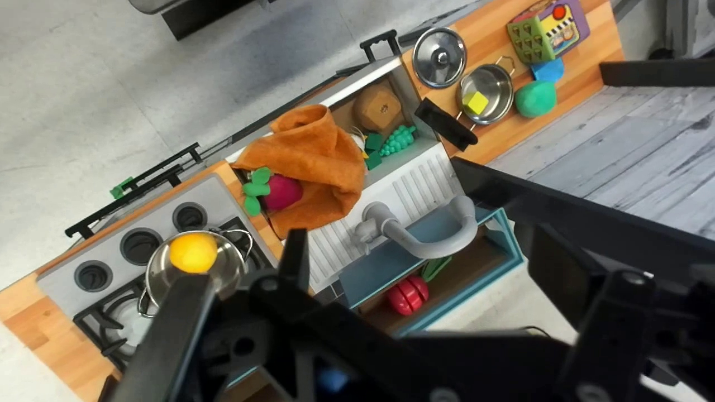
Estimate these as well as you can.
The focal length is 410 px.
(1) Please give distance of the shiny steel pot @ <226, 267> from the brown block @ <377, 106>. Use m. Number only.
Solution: 0.355
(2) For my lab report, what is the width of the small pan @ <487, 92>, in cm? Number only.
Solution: 9.4
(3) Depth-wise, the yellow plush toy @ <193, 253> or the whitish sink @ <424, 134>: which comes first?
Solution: yellow plush toy
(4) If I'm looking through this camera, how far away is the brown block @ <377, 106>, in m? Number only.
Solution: 0.694
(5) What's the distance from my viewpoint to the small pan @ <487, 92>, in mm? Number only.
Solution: 683
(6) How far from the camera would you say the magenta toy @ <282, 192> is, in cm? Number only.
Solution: 65.9
